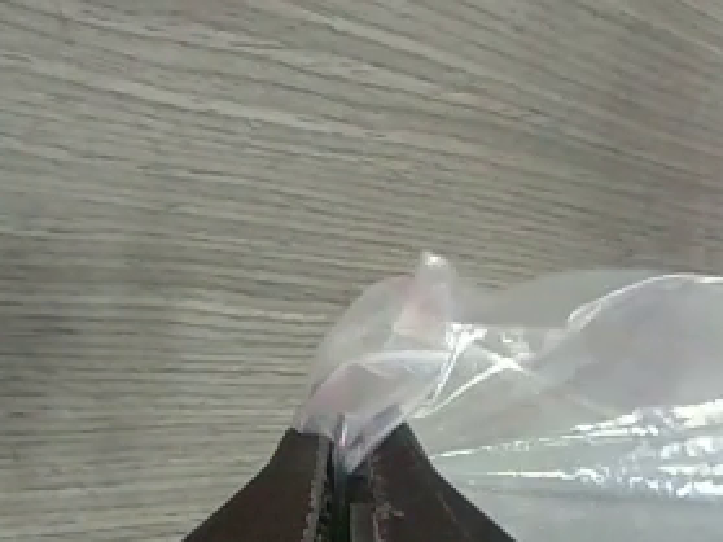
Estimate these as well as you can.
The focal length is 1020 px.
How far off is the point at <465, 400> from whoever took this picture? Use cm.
approximately 19.5 cm
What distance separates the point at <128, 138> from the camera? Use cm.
approximately 17.3 cm
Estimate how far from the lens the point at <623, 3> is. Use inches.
approximately 10.5 in
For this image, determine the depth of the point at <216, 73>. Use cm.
approximately 18.4 cm
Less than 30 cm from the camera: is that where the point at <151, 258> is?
yes
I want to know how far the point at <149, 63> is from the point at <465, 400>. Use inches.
approximately 3.3 in
